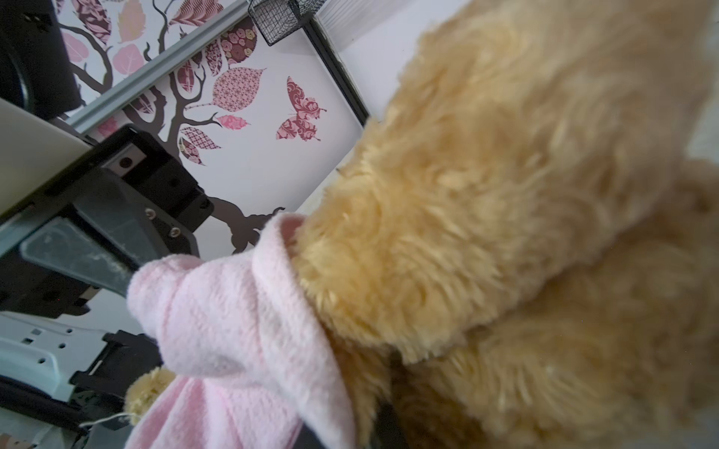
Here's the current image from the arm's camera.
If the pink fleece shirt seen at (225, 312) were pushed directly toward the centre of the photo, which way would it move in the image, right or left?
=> Right
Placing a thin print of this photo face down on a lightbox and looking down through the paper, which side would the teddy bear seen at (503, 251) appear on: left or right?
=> Left
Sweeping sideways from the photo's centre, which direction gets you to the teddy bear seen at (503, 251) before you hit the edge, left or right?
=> Right
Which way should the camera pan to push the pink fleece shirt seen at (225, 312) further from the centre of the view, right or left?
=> Right
